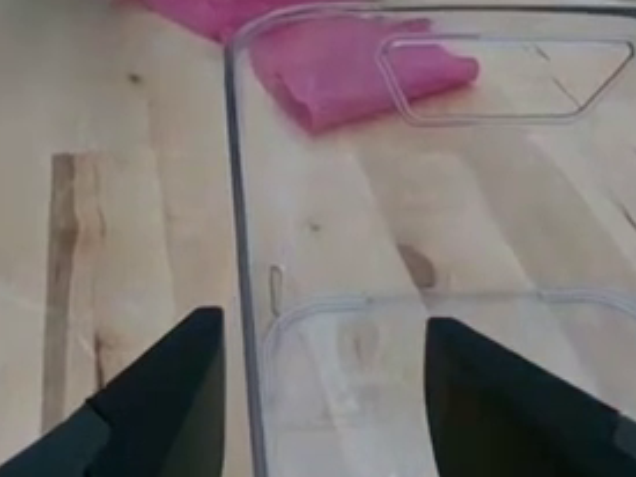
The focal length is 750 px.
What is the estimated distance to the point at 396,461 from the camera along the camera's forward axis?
22.6 centimetres

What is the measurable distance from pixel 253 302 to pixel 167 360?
180mm

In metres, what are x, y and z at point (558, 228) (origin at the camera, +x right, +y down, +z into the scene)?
(0.096, -0.004, 0.310)

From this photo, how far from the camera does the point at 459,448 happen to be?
9.2cm

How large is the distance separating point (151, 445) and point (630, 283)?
26.1 cm

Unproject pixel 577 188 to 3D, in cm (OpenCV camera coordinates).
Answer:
(11.0, -2.1, 32.9)

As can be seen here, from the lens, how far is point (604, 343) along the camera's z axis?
268mm

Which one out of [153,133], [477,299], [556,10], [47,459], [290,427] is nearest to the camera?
[47,459]

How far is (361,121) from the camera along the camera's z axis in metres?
0.353

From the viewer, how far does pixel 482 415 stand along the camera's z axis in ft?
0.280

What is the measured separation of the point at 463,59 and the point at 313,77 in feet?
0.271

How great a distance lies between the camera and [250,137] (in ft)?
1.097

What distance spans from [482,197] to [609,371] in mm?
90

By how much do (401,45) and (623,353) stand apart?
0.668ft

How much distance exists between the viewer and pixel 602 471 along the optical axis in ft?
0.218

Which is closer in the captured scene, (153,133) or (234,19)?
(153,133)

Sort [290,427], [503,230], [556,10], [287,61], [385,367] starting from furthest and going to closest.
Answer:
[556,10]
[287,61]
[503,230]
[385,367]
[290,427]

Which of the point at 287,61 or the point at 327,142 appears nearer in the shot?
the point at 327,142

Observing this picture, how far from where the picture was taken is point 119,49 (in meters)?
0.378

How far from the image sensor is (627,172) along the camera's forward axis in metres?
0.342

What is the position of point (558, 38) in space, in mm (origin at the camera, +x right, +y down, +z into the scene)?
(133, -112, 426)

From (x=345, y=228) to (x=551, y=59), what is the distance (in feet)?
0.600
